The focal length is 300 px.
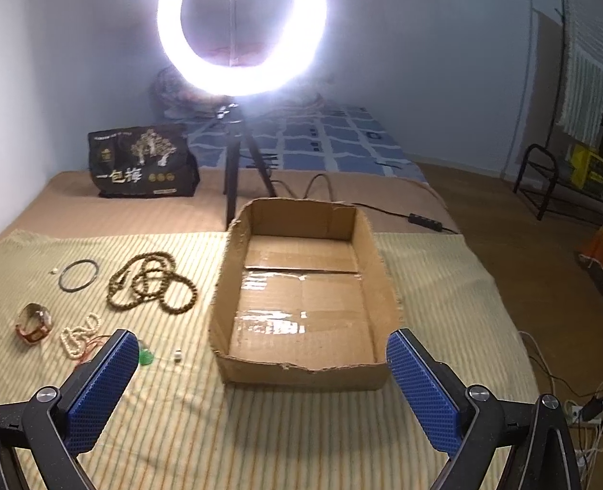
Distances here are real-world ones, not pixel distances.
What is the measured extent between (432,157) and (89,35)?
75.79 inches

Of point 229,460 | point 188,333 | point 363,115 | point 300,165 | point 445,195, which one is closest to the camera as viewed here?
point 229,460

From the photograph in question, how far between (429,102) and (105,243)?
181.5 centimetres

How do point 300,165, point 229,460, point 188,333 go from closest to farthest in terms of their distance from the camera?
1. point 229,460
2. point 188,333
3. point 300,165

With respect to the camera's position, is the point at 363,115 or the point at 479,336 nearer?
the point at 479,336

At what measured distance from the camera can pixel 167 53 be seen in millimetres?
358

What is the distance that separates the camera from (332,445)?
0.219 metres

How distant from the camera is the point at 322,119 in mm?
1167

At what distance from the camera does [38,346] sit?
241 mm

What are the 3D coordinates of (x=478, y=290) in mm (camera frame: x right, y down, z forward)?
(269, 67, 385)

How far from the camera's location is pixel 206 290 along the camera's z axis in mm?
356

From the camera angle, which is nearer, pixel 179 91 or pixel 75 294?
pixel 75 294

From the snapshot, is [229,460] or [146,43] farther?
[146,43]

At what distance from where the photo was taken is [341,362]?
0.284 m

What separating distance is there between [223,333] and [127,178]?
43.1 cm

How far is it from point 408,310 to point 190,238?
1.096 feet

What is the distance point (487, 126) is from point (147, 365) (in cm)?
213.6

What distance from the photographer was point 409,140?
5.605 feet

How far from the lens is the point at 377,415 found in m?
0.245

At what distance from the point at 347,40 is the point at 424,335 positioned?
1.614m

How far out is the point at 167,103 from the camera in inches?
41.75

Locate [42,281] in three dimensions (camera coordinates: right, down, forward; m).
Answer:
(-0.394, 0.057, 0.322)

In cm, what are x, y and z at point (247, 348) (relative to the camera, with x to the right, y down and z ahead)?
(-5.4, 10.7, 28.9)
